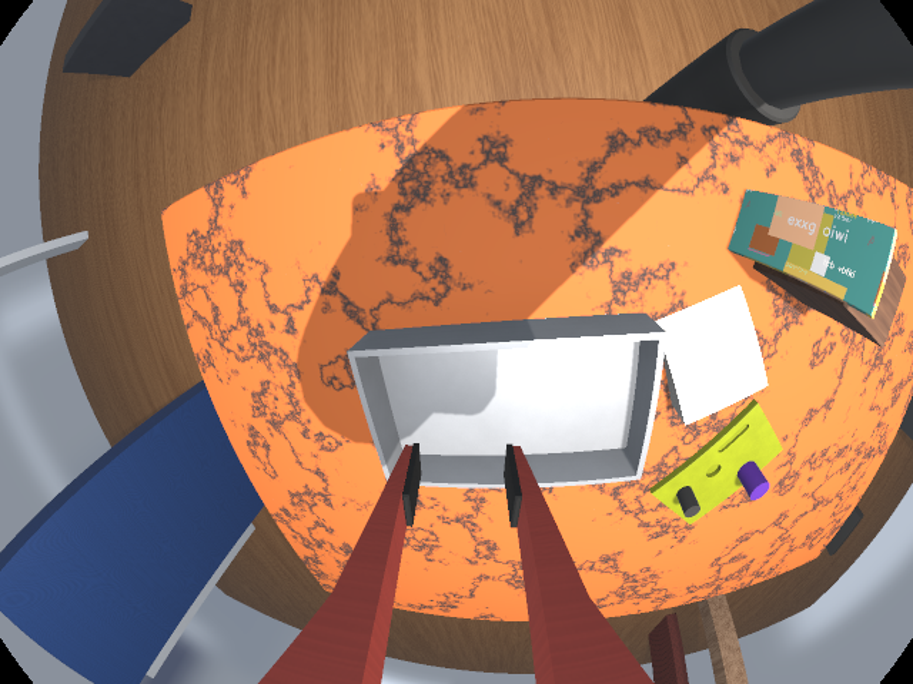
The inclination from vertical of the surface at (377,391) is 0 deg.
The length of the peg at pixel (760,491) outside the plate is 0.04 m.
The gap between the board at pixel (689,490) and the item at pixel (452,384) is 0.07 m.
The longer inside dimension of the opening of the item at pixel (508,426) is 0.23 m.
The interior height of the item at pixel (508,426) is 0.04 m.
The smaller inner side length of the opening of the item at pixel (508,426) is 0.13 m.
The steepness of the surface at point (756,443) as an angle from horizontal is 0 deg.
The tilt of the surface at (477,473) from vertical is 0 deg.
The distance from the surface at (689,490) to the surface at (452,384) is 0.29 m.
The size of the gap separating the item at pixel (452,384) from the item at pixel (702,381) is 0.01 m.
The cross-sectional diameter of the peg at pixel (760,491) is 0.03 m.
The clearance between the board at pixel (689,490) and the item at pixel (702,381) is 0.04 m.
